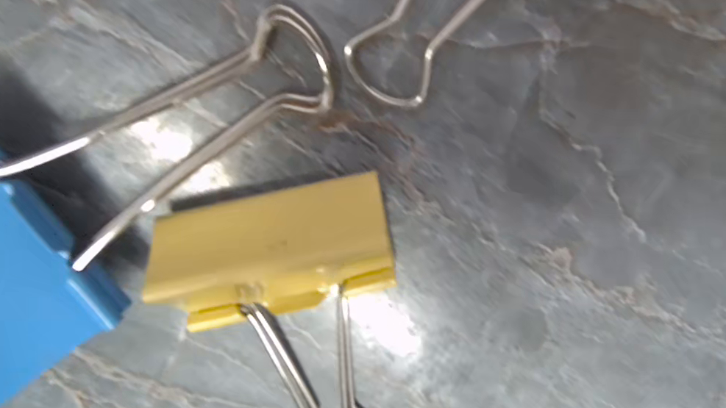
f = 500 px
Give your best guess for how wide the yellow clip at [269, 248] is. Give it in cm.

approx. 2.7 cm

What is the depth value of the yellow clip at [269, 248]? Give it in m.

approx. 0.104 m

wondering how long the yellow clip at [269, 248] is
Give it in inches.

approx. 2.0 in

